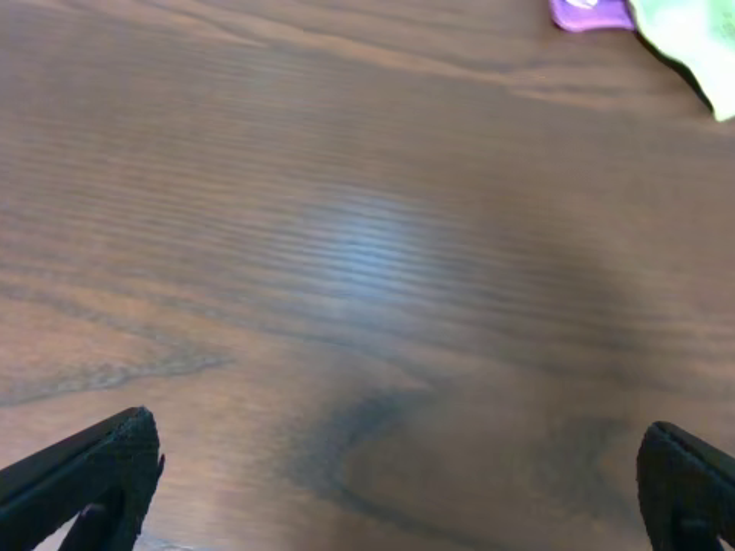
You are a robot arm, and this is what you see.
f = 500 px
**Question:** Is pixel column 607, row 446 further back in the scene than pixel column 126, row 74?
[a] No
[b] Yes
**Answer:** a

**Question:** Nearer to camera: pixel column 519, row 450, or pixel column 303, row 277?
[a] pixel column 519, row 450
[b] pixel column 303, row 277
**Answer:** a

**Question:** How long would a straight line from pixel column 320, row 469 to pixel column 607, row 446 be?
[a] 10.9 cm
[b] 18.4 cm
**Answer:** a

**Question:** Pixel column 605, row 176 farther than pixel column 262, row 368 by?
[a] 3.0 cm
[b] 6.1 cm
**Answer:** b

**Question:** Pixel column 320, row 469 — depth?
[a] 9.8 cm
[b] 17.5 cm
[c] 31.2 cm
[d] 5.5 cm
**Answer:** b

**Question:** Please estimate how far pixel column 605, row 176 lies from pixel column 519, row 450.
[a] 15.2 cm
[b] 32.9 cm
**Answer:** a

